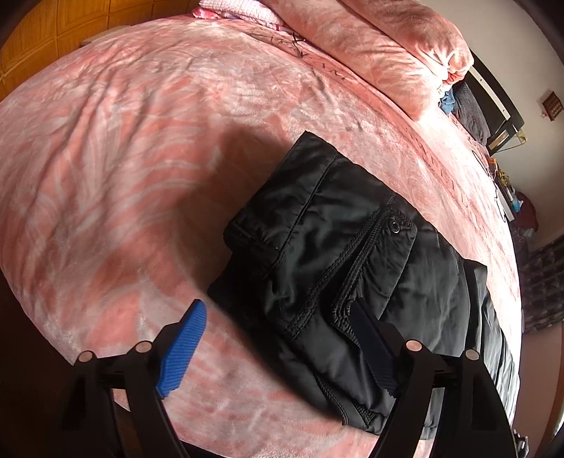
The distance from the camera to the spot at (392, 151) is 33 cm.
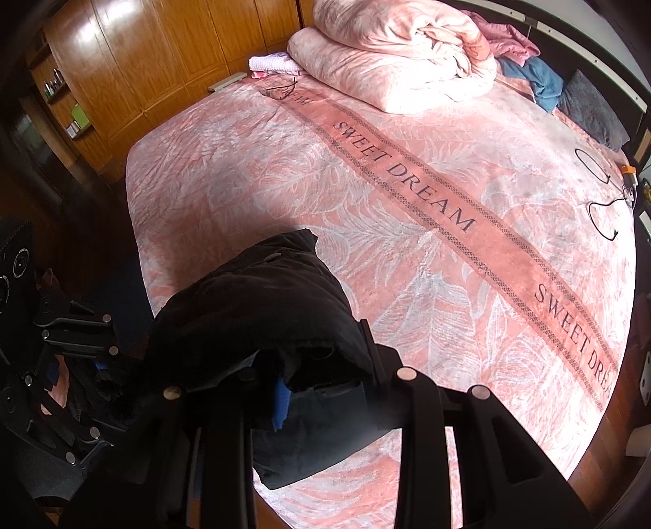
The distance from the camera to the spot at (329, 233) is 43 cm.
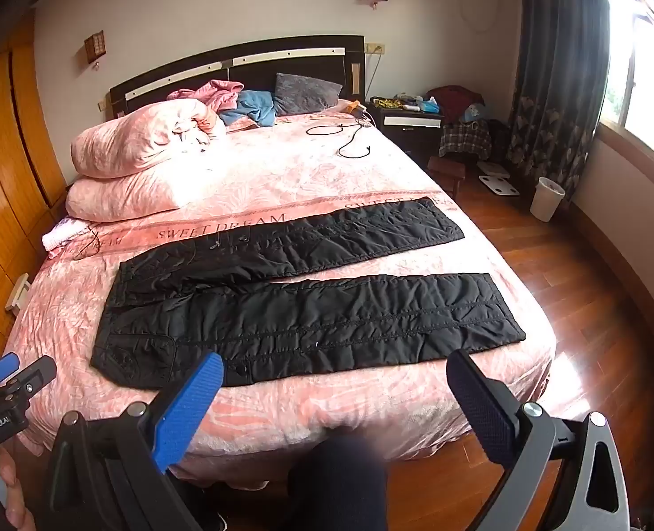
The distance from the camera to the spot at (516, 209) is 164 cm.
